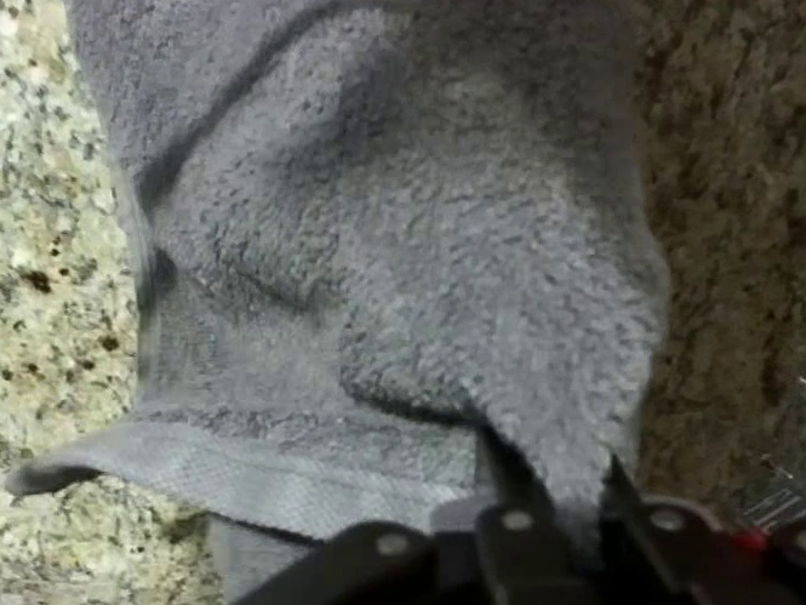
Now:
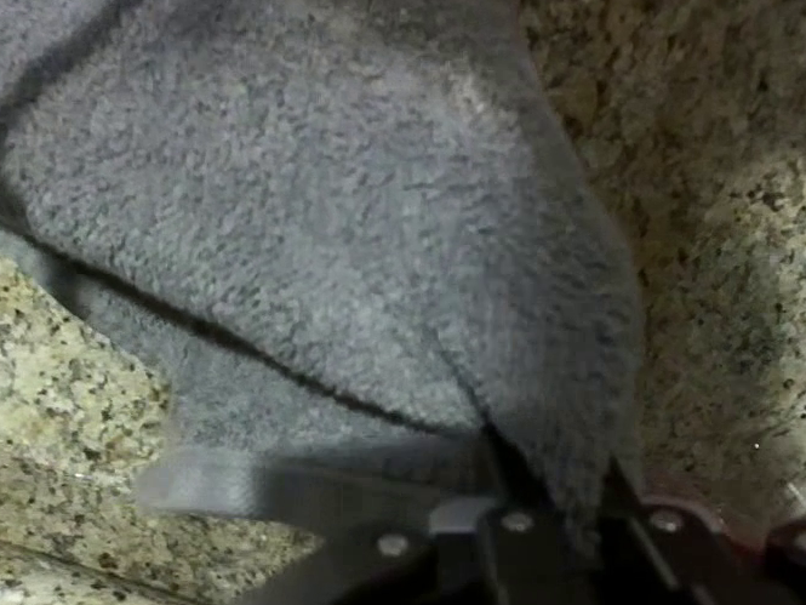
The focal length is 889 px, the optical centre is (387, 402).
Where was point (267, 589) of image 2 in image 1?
on the gripper
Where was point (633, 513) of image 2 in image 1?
on the gripper
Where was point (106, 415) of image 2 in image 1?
hidden
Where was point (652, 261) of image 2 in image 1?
out of view
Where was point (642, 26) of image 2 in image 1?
out of view
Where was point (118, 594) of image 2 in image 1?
out of view
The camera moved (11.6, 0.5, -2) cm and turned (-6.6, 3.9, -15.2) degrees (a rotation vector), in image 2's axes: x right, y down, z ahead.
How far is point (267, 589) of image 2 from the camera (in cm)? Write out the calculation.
In image 1: it moves with the camera, so can't triangulate
Estimated depth: about 11.0 cm
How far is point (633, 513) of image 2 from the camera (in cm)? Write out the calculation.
In image 1: it moves with the camera, so can't triangulate
Estimated depth: about 13.3 cm
